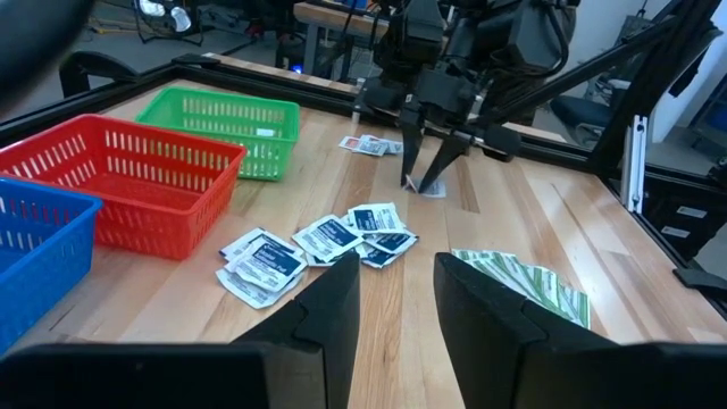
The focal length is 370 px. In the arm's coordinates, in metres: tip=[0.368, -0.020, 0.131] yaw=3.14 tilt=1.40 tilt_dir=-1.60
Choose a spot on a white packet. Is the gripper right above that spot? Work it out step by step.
White packet: at (266, 266)
Going straight down, the gripper lands: below the image
Gap right in the image ≈ -0.071 m
Gap up in the image ≈ 0.146 m
Image right, in the arm's axes = (cos(yaw), sin(yaw)) = (cos(3.14), sin(3.14)) = (-1.000, 0.002)
Image up, in the arm's axes = (-sin(yaw), cos(yaw)) = (-0.002, -1.000)
Move = gap right * image right + gap up * image up = -0.071 * (-1.000, 0.002) + 0.146 * (-0.002, -1.000) = (0.071, -0.146) m
Target = tip + move = (0.368, -0.020) + (0.071, -0.146) = (0.439, -0.166) m
Distance to move = sqrt(0.071^2 + (-0.146)^2) = 0.162 m
Lined up (within 0.02 m)? 0.162 >= 0.02, so no
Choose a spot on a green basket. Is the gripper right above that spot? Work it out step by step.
Green basket: at (248, 120)
Going straight down, the gripper lands: below the image
Gap right in the image ≈ -0.147 m
Gap up in the image ≈ 0.366 m
Image right, in the arm's axes = (cos(yaw), sin(yaw)) = (cos(3.14), sin(3.14)) = (-1.000, 0.002)
Image up, in the arm's axes = (-sin(yaw), cos(yaw)) = (-0.002, -1.000)
Move = gap right * image right + gap up * image up = -0.147 * (-1.000, 0.002) + 0.366 * (-0.002, -1.000) = (0.146, -0.366) m
Target = tip + move = (0.368, -0.020) + (0.146, -0.366) = (0.514, -0.386) m
Distance to move = sqrt(0.146^2 + (-0.366)^2) = 0.394 m
Lined up (within 0.02 m)? 0.394 >= 0.02, so no
